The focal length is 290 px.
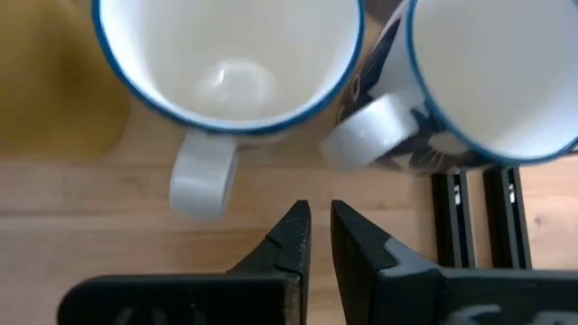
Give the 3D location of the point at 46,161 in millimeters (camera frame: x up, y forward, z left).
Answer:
(1, 209, 179)

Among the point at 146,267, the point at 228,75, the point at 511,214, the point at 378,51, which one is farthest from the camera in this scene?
the point at 511,214

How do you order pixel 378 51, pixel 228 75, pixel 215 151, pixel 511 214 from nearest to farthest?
pixel 215 151 → pixel 378 51 → pixel 228 75 → pixel 511 214

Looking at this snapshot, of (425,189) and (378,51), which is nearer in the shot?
(378,51)

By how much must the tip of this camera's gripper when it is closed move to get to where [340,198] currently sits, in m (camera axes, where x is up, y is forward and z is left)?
(-0.011, 0.135, -0.027)

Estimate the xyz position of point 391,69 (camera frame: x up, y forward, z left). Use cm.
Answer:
(3.5, 10.7, -3.6)

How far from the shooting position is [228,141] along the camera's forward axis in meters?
0.093

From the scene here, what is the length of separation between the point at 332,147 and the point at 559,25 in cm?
10.4

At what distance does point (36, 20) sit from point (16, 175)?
0.573 feet

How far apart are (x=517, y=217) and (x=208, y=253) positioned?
25.9 cm

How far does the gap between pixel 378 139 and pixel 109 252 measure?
0.206 meters

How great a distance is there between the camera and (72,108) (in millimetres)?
120

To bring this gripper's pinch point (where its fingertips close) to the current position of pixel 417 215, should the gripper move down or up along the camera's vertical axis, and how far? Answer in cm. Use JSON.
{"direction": "down", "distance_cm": 2.7}

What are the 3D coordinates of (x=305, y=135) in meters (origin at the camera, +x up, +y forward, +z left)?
(0.023, 0.247, -0.009)

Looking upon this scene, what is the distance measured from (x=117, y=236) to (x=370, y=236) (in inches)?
8.00

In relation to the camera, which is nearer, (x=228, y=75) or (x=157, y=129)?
(x=228, y=75)

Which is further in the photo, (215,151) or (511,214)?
(511,214)

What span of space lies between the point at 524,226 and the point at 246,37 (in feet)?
0.878

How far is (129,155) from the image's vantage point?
0.720 ft

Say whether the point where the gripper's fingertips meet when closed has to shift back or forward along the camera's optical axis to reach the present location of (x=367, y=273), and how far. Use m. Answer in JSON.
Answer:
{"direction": "back", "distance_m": 0.042}

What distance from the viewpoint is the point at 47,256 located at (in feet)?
0.658

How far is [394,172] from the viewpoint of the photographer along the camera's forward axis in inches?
10.10

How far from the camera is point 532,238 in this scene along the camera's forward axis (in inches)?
10.61

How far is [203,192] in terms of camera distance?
0.092 metres

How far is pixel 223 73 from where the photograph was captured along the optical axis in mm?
184

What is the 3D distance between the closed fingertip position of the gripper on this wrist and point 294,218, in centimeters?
2.4

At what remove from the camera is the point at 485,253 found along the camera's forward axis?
25.5 cm
